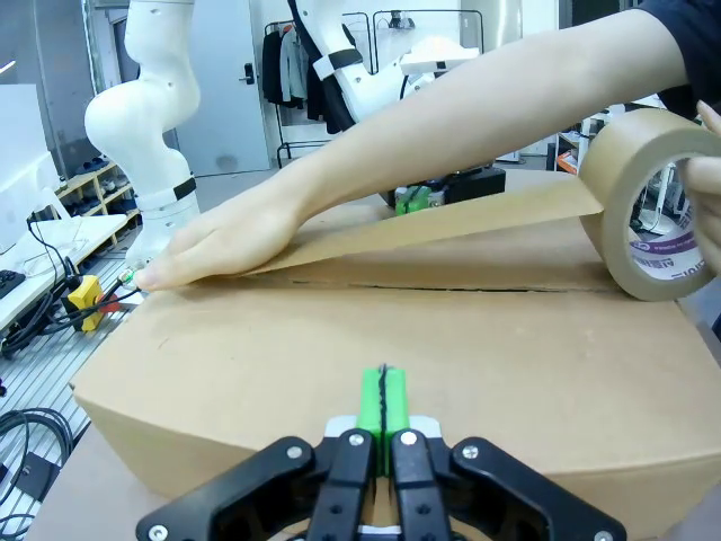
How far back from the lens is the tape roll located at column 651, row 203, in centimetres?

approximately 238.2 centimetres

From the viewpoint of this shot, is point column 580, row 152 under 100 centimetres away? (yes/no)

no

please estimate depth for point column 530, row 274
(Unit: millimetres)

approximately 245 millimetres

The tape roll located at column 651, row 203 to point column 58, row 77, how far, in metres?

approximately 4.646 metres

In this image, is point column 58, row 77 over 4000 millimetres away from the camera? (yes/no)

no

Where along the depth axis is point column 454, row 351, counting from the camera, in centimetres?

approximately 19.4 centimetres

